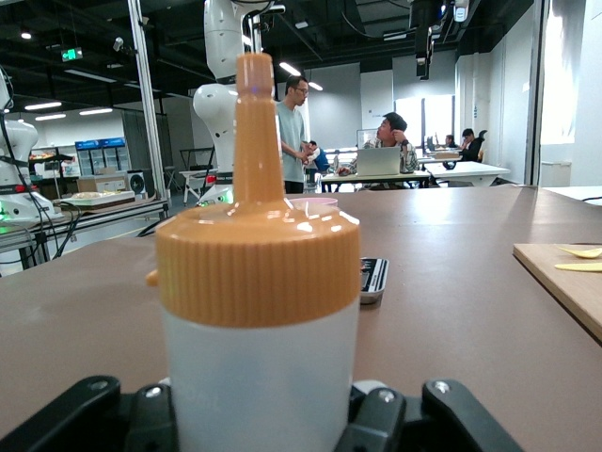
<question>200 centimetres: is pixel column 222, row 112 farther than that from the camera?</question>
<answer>no</answer>
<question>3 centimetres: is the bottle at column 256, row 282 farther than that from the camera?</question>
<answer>yes</answer>
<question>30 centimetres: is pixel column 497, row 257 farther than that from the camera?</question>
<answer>yes</answer>
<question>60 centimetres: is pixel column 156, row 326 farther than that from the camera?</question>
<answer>no</answer>
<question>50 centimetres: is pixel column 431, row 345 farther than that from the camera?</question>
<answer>no</answer>
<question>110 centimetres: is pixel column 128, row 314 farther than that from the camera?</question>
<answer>no</answer>
